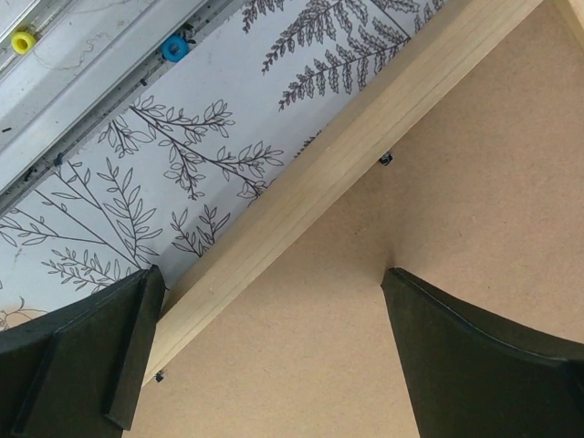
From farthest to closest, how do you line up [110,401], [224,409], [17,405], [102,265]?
1. [224,409]
2. [102,265]
3. [110,401]
4. [17,405]

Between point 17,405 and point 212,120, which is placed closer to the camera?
point 17,405

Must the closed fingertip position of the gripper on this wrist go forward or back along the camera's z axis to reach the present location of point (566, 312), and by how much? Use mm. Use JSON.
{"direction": "forward", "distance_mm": 22}

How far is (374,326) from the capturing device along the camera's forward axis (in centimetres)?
15.7

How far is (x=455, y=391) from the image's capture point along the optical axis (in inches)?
3.62

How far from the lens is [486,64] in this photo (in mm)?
126

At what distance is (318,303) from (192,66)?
94mm

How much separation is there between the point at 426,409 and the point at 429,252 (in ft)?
0.199

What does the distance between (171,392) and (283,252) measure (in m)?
0.079

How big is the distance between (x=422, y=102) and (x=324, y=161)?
33mm

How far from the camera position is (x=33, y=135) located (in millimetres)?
138

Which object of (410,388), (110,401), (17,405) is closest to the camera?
(17,405)

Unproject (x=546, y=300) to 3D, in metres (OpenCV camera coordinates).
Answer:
(0.106, 0.034, 0.166)

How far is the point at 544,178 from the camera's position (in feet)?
0.475

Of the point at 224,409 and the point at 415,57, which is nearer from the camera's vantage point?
the point at 415,57

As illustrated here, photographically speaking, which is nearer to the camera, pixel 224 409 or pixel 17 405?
pixel 17 405

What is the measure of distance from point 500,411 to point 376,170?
0.276 ft

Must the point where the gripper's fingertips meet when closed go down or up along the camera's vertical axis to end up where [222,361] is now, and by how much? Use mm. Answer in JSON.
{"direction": "down", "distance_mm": 37}

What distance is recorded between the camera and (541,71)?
12.9 cm

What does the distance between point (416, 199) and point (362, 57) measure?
5.3 cm

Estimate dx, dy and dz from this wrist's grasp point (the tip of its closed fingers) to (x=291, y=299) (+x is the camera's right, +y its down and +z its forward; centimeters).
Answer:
(0.7, 1.0, 0.0)

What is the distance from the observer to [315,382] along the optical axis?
0.163m

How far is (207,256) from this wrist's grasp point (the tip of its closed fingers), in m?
0.025

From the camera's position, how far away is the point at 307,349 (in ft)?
0.516

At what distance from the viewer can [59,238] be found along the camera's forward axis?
136 mm

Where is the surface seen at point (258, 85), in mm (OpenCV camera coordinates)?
(-11, -42, 124)

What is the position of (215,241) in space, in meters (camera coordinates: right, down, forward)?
(-0.029, 0.008, 0.145)
